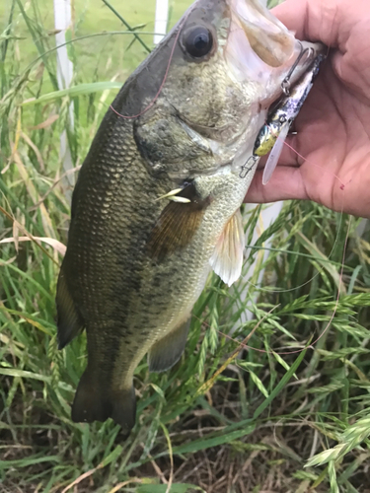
Operator: Please compute the straight-line distance between the fishing lure at [283, 119] and the spot at [220, 0].
Robot: 80 millimetres.
Operator: Depth reading at the spot at [220, 0]?
Robot: 349 millimetres.
Operator: Would you say the fishing lure at [283, 119] lies more than 600 millimetres from where the camera is? Yes or no?
Robot: No.
Operator: Work out how far the spot at [146, 283] is from the camera's viewpoint.
Robot: 391 millimetres.
Operator: please estimate depth for the spot at [294, 92]
Robot: 357 millimetres.
Operator: Does the gap between the lens and the spot at [351, 42] exceed 300 millimetres? Yes or no?
Robot: Yes.
